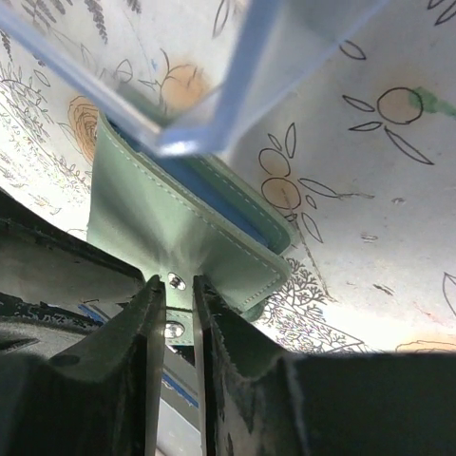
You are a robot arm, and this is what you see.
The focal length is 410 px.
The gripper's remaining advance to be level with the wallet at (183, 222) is 0.6 centimetres.
